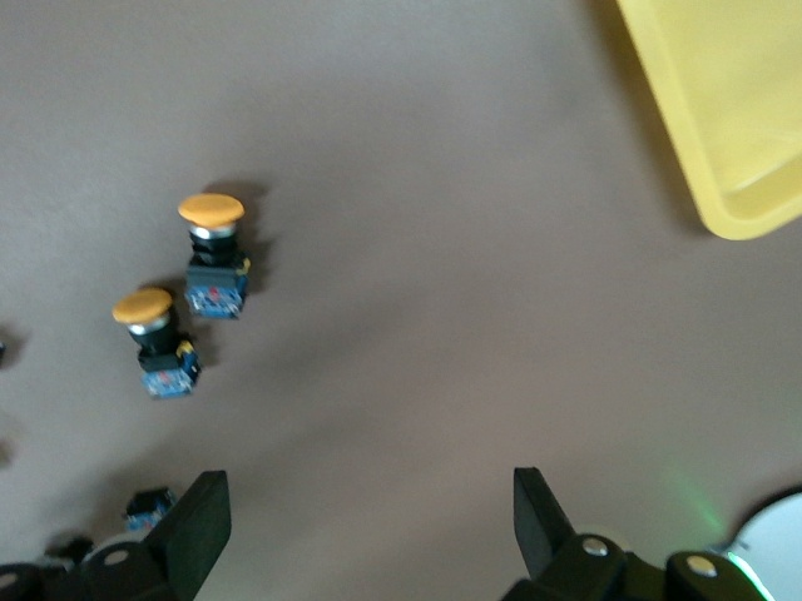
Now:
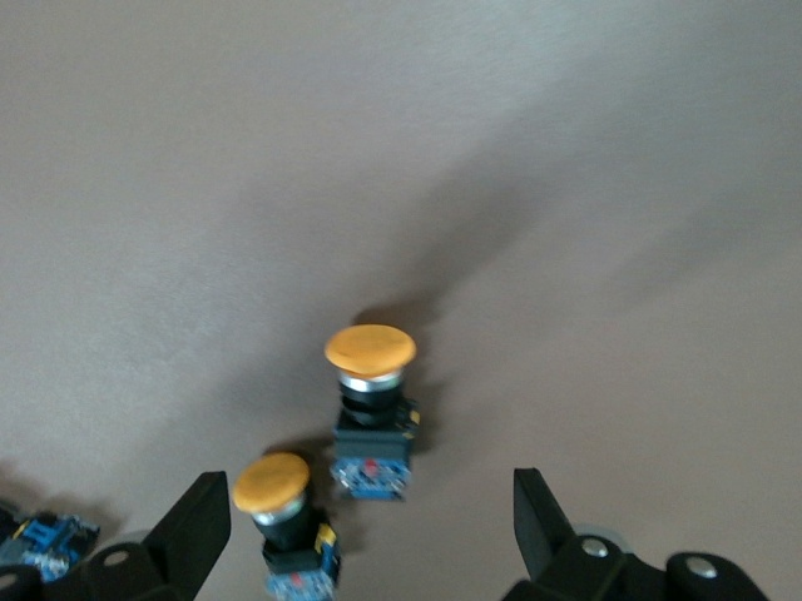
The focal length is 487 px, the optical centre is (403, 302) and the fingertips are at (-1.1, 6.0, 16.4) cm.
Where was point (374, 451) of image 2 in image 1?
[215, 282]
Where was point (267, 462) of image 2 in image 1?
[140, 293]
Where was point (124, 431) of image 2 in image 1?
[21, 266]
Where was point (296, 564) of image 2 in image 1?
[162, 364]
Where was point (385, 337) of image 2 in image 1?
[223, 201]
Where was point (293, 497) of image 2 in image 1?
[158, 315]
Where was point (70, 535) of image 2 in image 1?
out of view
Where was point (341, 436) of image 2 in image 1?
[191, 270]
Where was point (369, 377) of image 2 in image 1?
[209, 227]
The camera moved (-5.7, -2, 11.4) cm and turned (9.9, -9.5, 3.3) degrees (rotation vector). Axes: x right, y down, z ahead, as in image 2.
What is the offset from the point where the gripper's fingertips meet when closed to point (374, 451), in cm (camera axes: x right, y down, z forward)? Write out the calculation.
In image 1: (215, 282)
Lens distortion: small
Corrected for the turn = (215, 282) rotated by (-9.9, 9.5, -3.3) degrees = (303, 374)
Shift in y = 374 - 451 = -77 px
Pixels from centre = 374 - 302 = 72 px
Depth = (focal length · move down - pixels from centre · move ahead) / shift = (487 · (-2) - 72 · 11.4) / (-77) = (-974 - 820.8) / (-77) = -1794.8 / (-77) = 23.3 cm
Right of the camera = (x - centre x) · depth / focal length = (374 - 403) · 23.3 / 487 = -1.4 cm
Down from the camera = (y - centre y) · depth / focal length = (451 - 302) · 23.3 / 487 = 7.1 cm
From the fingertips = (right, down, depth) - fingertips = (-1.4, 7.1, 23.3) - (-1.1, 6.0, 16.4) = (-0.3, 1.1, 6.9) cm
Between the fingers? no
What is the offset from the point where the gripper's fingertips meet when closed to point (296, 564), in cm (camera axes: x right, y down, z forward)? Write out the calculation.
In image 1: (162, 364)
Lens distortion: small
Corrected for the turn = (162, 364) rotated by (-9.9, 9.5, -3.3) degrees = (255, 457)
Shift in y = 457 - 564 = -107 px
Pixels from centre = 457 - 302 = 155 px
Depth = (focal length · move down - pixels from centre · move ahead) / shift = (487 · (-2) - 155 · 11.4) / (-107) = (-974 - 1767) / (-107) = -2741 / (-107) = 25.6 cm
Right of the camera = (x - centre x) · depth / focal length = (296 - 403) · 25.6 / 487 = -5.6 cm
Down from the camera = (y - centre y) · depth / focal length = (564 - 302) · 25.6 / 487 = 13.8 cm
From the fingertips = (right, down, depth) - fingertips = (-5.6, 13.8, 25.6) - (-1.1, 6.0, 16.4) = (-4.5, 7.8, 9.2) cm
Between the fingers? no
